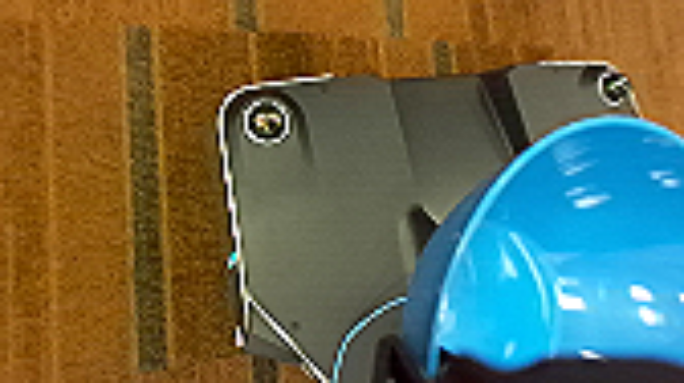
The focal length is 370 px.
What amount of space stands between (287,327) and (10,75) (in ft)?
2.172

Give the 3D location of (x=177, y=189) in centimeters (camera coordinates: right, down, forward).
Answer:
(-30.2, -0.4, 67.7)

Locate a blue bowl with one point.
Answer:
(572, 254)

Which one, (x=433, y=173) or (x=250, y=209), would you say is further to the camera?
(x=433, y=173)

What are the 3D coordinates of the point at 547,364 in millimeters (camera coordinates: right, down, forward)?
(67, 56, 120)

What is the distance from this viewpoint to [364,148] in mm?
461

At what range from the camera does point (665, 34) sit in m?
1.082

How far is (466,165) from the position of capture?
21.17 inches

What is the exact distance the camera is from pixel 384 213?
1.464 feet

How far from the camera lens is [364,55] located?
31.85 inches

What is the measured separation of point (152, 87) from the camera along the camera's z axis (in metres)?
0.687

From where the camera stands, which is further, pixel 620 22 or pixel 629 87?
pixel 620 22

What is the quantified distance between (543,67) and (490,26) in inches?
15.61

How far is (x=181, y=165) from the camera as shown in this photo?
68.3cm

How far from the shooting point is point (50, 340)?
609 mm

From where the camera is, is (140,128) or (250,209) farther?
(140,128)

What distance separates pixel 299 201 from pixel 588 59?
3.184 feet

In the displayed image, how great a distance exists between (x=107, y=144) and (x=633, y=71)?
131.0 cm
